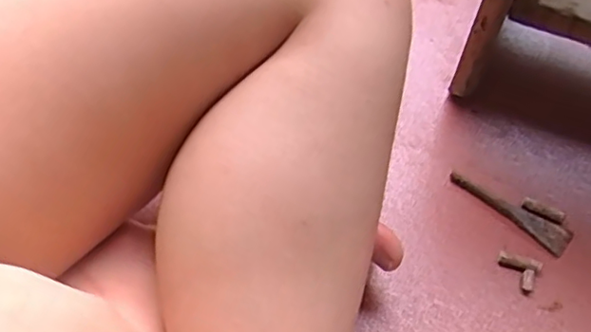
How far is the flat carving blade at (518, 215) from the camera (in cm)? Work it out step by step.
Endpoints: (453, 171), (564, 251)
Real span ≈ 10.4 cm
Span in pixels = √((564 − 453)² + (251 − 171)²) = 137 px
Focal length ≈ 600 px
Depth = focal length × real span / span in pixels = 600 × 10.4 / 137 = 45.5 cm
